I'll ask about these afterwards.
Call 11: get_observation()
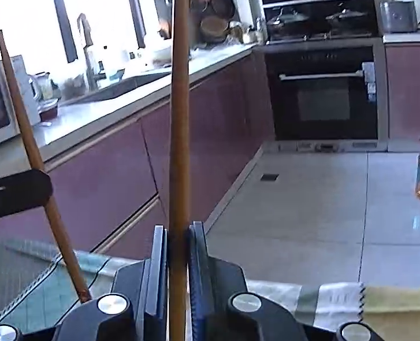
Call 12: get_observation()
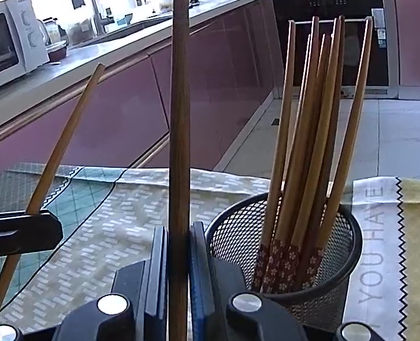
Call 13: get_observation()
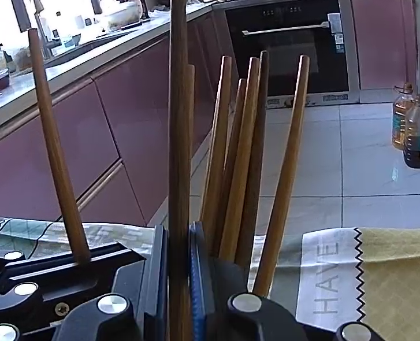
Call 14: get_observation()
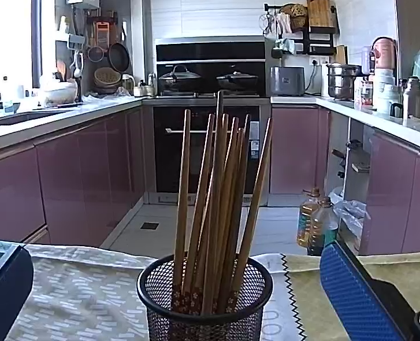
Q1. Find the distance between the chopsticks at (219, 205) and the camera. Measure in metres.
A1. Looks like 0.27 metres.

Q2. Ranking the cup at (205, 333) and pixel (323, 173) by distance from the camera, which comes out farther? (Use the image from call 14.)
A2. Pixel (323, 173), by depth.

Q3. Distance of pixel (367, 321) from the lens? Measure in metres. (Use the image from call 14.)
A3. 0.08 metres.

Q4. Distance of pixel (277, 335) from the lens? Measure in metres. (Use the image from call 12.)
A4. 0.07 metres from the camera.

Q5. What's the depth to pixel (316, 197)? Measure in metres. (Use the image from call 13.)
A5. Around 1.53 metres.

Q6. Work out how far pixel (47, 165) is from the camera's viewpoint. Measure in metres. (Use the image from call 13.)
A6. Somewhere near 0.90 metres.

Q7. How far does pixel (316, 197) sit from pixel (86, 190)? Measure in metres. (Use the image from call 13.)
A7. Best guess: 0.98 metres.

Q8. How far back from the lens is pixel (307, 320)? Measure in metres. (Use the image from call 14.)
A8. Roughly 0.31 metres from the viewpoint.

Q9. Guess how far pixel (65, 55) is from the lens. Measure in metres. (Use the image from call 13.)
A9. Looks like 1.47 metres.

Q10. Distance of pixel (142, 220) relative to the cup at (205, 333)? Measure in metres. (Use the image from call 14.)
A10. It comes to 2.23 metres.

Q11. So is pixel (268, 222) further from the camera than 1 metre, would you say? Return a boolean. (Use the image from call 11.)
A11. true

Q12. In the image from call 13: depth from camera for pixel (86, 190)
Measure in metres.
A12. Roughly 1.07 metres from the viewpoint.

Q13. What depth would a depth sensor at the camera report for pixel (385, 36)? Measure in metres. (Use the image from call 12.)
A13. 1.97 metres or so.

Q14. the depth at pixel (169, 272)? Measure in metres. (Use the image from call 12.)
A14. About 0.11 metres from the camera.

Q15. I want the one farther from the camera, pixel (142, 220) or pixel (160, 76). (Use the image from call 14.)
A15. The farther one is pixel (160, 76).

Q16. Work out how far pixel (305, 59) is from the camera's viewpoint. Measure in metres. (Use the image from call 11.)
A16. 2.21 metres.

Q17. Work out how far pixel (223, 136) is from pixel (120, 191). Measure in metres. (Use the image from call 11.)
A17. Estimated: 0.93 metres.

